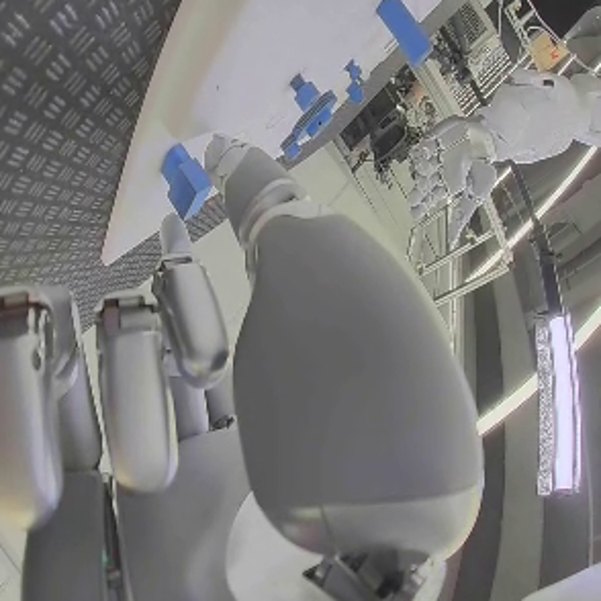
**Question:** Along the viewing direction, how far away is pixel 364,211? Use centimeters. Number only.
**Answer:** 144.6

**Question:** Looking at this photo, is pixel 58,125 or pixel 80,178 farther from where the picture was taken?
**Answer:** pixel 80,178

**Question:** please estimate depth for pixel 135,168
Use centimeters. Number only.
**Answer:** 10.1

**Question:** Find the depth of pixel 283,88. Use centimeters. Number only.
**Answer:** 12.9

**Question:** Tell me how far into the scene pixel 209,105 sits, measured from the camera. Use centimeters. Number only.
**Answer:** 8.5

**Question:** depth from camera for pixel 303,23
Use centimeters. Number only.
**Answer:** 8.6

**Question:** Please determine how far apart pixel 80,178 and pixel 209,105 are. Use centimeters. Number only.
**Answer:** 5.8

